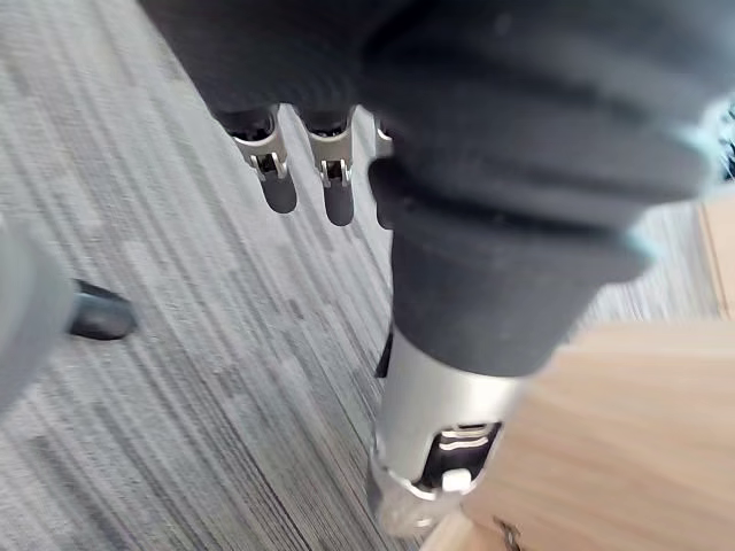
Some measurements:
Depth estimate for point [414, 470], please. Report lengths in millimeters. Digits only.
93

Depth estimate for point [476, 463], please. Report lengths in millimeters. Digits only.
90

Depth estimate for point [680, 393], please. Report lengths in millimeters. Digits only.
419

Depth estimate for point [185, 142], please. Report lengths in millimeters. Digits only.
580

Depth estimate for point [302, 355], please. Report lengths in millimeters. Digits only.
665

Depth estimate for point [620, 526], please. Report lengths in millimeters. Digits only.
522

